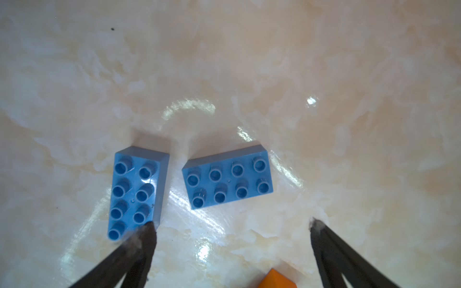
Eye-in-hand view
Relative to the gripper's current aim, how far over and up or down is the orange brick at (x=272, y=279)?
[A] 4 cm left / 9 cm up [B] 4 cm right / 9 cm down [C] 4 cm left / 9 cm down [D] 4 cm right / 9 cm up
=> B
In the wrist camera image, does the gripper need to move up or down to point straight at the blue lego brick at (x=229, y=176)?
[A] up [B] down
=> A
In the direction the gripper is pointing, how far off is the blue lego brick at (x=229, y=176)?
[A] 2 cm [B] 3 cm [C] 1 cm
=> B
